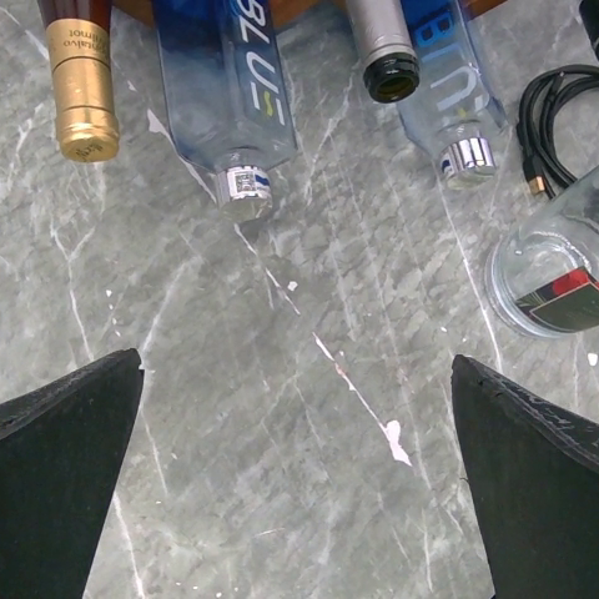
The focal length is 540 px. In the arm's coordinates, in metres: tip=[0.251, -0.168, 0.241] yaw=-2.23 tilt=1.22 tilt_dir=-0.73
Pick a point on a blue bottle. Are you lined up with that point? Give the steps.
Blue bottle: pixel (220, 63)
Where the gripper would land, going straight down: (248, 434)
Error right in the image: about -0.033 m
Error up in the image: about 0.207 m
Image right, in the arm's axes = (cos(yaw), sin(yaw)) = (cos(-2.23), sin(-2.23)) = (-0.612, -0.790)
Image up, in the arm's axes = (-sin(yaw), cos(yaw)) = (0.790, -0.612)
Move = error right * image right + error up * image up = -0.033 * (-0.612, -0.790) + 0.207 * (0.790, -0.612) = (0.184, -0.101) m
Target = tip + move = (0.251, -0.168) + (0.184, -0.101) = (0.435, -0.269) m
Distance to move = sqrt(0.184^2 + (-0.101)^2) = 0.210 m
Lined up (within 0.02 m)? 0.210 >= 0.02, so no
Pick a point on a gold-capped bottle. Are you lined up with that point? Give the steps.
Gold-capped bottle: pixel (87, 71)
Where the gripper would land, going straight down: (248, 434)
Error right in the image: about -0.093 m
Error up in the image: about 0.156 m
Image right, in the arm's axes = (cos(yaw), sin(yaw)) = (cos(-2.23), sin(-2.23)) = (-0.612, -0.790)
Image up, in the arm's axes = (-sin(yaw), cos(yaw)) = (0.790, -0.612)
Move = error right * image right + error up * image up = -0.093 * (-0.612, -0.790) + 0.156 * (0.790, -0.612) = (0.180, -0.022) m
Target = tip + move = (0.251, -0.168) + (0.180, -0.022) = (0.431, -0.190) m
Distance to move = sqrt(0.180^2 + (-0.022)^2) = 0.181 m
Lined up (within 0.02 m)? 0.181 >= 0.02, so no
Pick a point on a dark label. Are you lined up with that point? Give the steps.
Dark label: pixel (573, 305)
Where the gripper would land, going straight down: (248, 434)
Error right in the image: about 0.197 m
Error up in the image: about 0.078 m
Image right, in the arm's axes = (cos(yaw), sin(yaw)) = (cos(-2.23), sin(-2.23)) = (-0.612, -0.790)
Image up, in the arm's axes = (-sin(yaw), cos(yaw)) = (0.790, -0.612)
Move = error right * image right + error up * image up = 0.197 * (-0.612, -0.790) + 0.078 * (0.790, -0.612) = (-0.059, -0.203) m
Target = tip + move = (0.251, -0.168) + (-0.059, -0.203) = (0.192, -0.371) m
Distance to move = sqrt((-0.059)^2 + (-0.203)^2) = 0.211 m
Lined up (within 0.02 m)? 0.211 >= 0.02, so no
